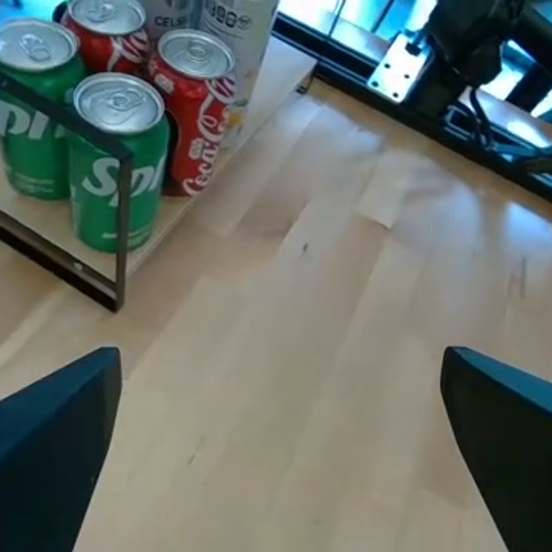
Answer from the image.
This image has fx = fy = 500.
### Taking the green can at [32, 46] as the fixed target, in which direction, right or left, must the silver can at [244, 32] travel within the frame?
Left

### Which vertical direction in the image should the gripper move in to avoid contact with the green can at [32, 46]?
Down

